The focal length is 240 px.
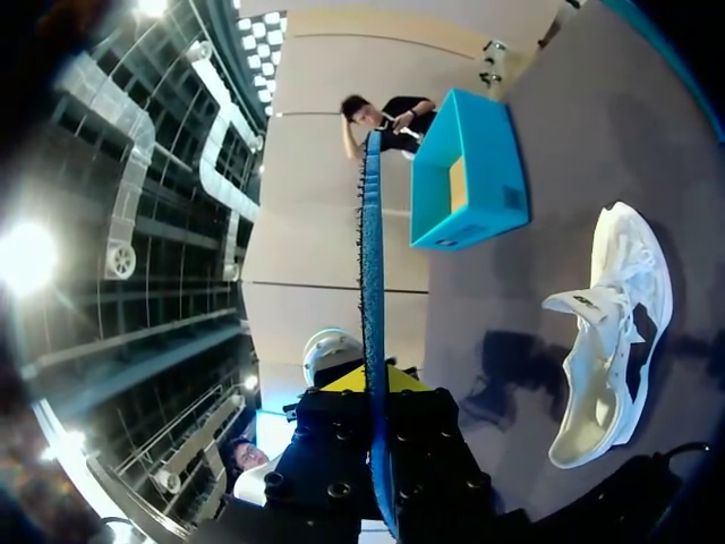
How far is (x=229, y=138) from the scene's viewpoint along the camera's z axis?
4306 millimetres

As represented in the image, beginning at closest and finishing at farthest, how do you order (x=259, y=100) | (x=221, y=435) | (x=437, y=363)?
(x=437, y=363), (x=259, y=100), (x=221, y=435)

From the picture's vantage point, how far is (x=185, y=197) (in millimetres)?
3853

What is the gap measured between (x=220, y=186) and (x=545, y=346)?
6.316 metres

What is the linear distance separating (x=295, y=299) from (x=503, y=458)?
5.204ft

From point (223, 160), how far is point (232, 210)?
4.573 ft

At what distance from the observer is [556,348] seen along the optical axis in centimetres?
28.8

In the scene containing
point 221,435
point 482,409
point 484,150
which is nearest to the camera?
point 484,150

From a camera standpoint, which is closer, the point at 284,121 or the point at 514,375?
the point at 514,375

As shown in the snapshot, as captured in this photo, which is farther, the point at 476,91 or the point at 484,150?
the point at 476,91

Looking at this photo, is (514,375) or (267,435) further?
(267,435)

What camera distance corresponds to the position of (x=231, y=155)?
4616mm

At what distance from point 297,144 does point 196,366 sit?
18.971 feet

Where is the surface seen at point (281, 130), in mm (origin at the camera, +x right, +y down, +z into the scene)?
(-797, -1215, 1572)

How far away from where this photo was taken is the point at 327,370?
227mm

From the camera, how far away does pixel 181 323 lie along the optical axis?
4245mm

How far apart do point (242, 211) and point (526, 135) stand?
22.265 feet

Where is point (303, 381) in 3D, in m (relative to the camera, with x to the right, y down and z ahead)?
(-0.662, 0.901, 1.885)

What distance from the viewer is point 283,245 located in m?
1.663

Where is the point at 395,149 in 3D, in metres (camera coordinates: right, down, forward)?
(0.132, -0.983, 1.620)

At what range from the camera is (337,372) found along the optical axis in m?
0.224

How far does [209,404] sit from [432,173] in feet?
23.692

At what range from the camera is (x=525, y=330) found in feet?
1.234
